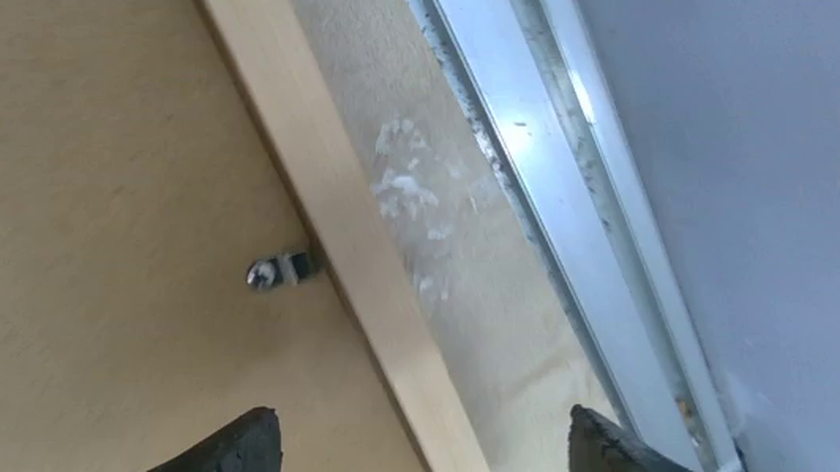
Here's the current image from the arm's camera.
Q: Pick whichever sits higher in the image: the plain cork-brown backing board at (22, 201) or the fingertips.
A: the plain cork-brown backing board at (22, 201)
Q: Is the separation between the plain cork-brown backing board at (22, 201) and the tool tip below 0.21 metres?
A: yes
